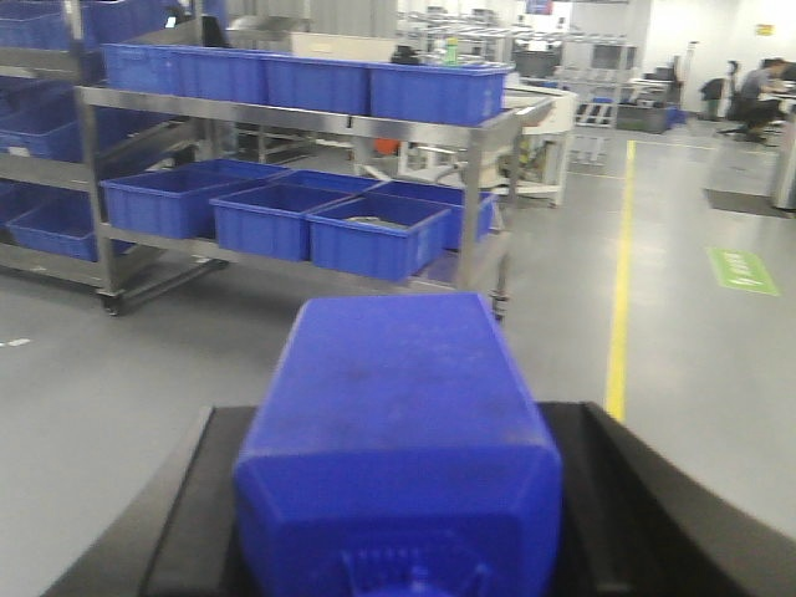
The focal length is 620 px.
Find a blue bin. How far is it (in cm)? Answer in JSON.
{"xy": [399, 465], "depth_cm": 7.6}
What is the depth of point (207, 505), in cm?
8.3
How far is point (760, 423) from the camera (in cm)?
183.2
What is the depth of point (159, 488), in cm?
8.7
